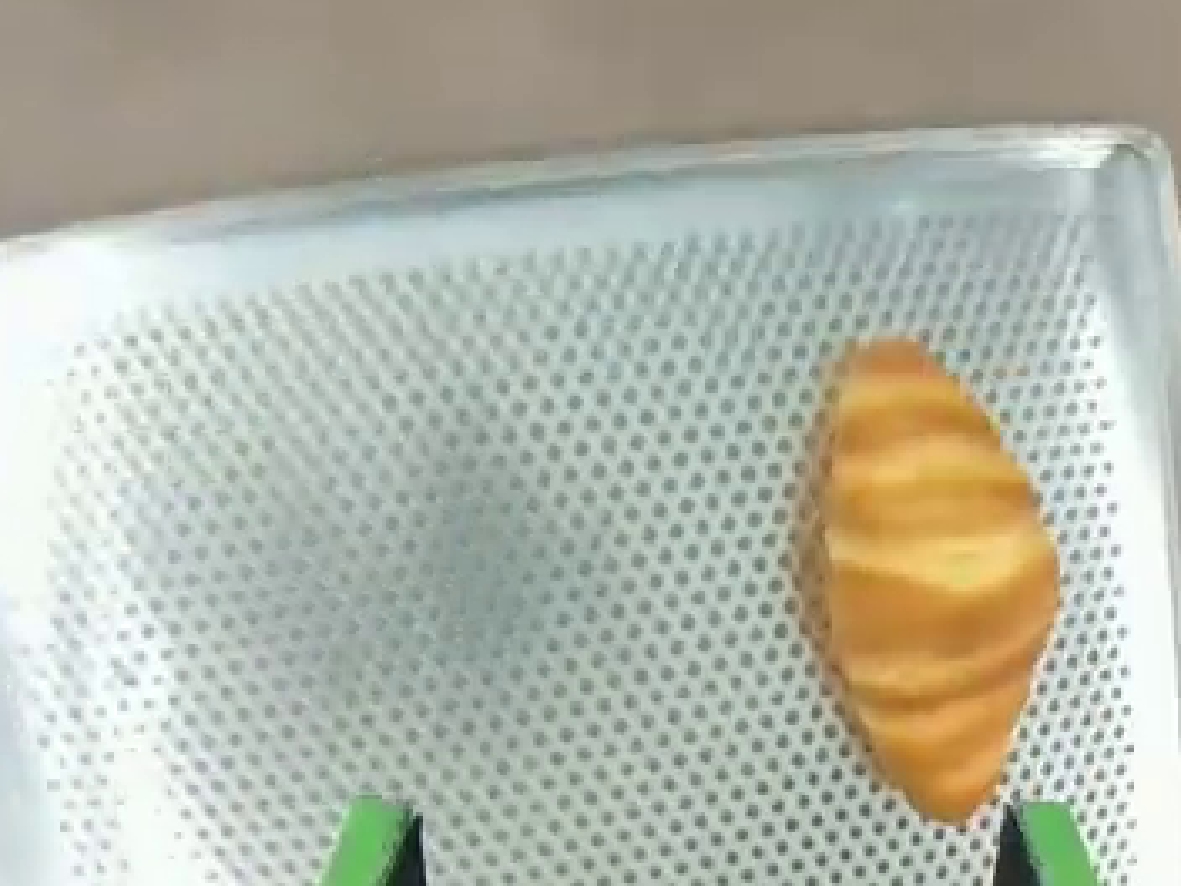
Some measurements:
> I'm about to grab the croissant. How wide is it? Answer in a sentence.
Edge to edge, the croissant spans 6.8cm.
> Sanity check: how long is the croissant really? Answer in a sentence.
Measured end to end, the croissant is approximately 13.4cm.
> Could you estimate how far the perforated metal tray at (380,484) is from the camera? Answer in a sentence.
The range from the camera to the perforated metal tray at (380,484) is 34.0cm.
